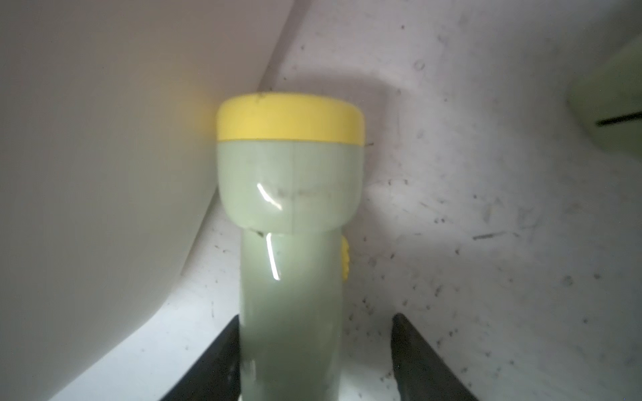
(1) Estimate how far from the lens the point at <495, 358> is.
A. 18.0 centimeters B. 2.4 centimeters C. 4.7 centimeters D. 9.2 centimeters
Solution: D
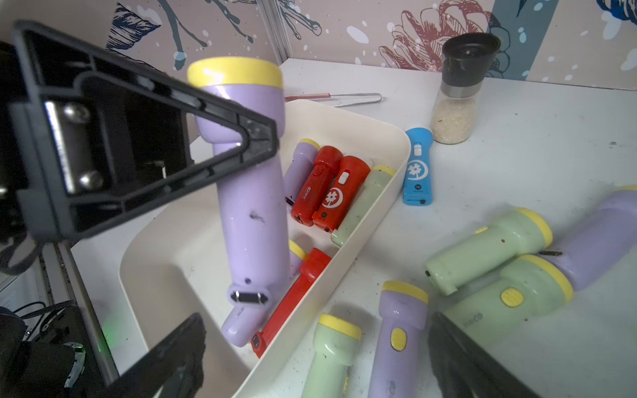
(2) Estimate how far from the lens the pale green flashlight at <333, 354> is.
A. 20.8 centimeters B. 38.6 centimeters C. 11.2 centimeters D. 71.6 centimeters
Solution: A
